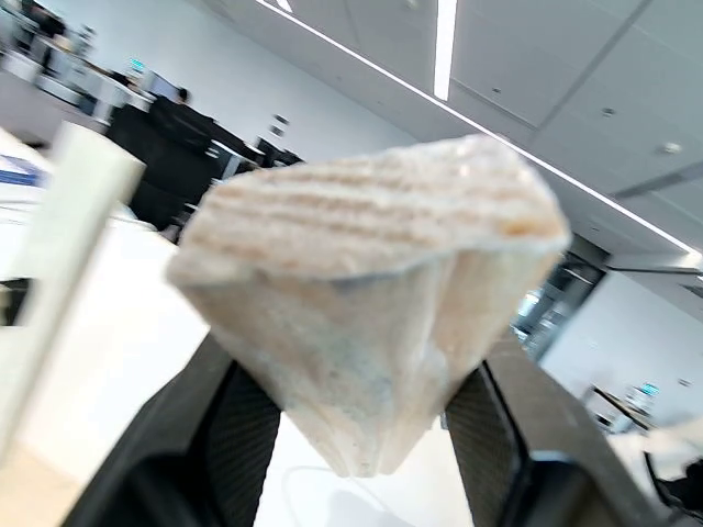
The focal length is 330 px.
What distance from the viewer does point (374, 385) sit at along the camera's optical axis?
0.204ft

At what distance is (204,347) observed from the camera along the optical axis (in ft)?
0.219

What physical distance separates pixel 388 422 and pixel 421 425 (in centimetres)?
1.2

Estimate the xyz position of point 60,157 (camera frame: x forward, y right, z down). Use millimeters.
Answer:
(183, -164, -71)

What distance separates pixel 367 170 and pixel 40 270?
0.207 m

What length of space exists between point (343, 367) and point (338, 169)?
0.117 feet

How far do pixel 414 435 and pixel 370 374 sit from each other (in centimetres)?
3.5

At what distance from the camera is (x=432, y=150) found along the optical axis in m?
0.060

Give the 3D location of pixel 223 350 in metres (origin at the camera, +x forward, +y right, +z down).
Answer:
(0.065, -0.026, 0.013)

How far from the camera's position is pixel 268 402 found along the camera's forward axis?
74 millimetres

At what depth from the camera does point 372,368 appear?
0.059 meters

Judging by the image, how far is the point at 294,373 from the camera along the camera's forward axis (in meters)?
0.063

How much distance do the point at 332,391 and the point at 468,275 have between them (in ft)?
0.114

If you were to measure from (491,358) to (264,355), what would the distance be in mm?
42

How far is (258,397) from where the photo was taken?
0.226 ft

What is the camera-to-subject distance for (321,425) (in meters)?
0.079

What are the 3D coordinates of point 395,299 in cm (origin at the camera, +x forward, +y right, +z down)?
(5.0, 0.6, 0.2)

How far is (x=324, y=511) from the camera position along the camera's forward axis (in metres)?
0.344
